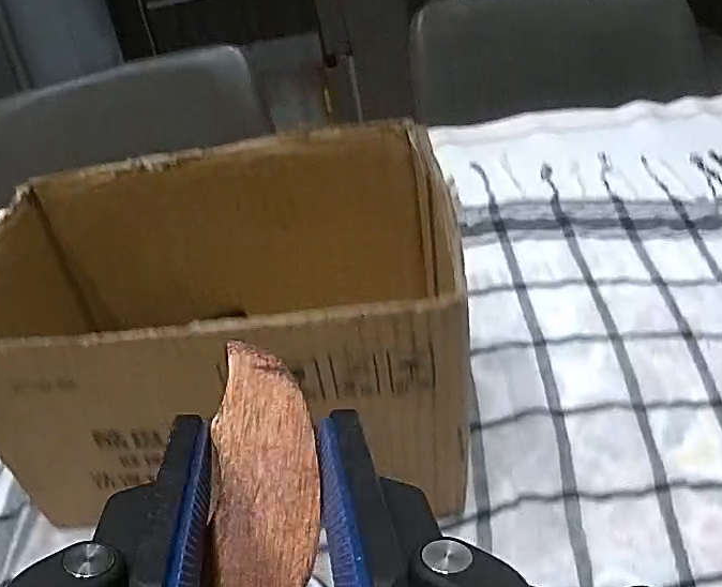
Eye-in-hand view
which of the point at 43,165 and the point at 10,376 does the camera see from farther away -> The point at 43,165
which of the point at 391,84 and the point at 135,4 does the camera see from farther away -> The point at 391,84
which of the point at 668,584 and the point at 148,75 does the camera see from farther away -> The point at 148,75
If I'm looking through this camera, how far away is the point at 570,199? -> About 0.534 m
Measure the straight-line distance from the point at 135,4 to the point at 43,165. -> About 0.891 m
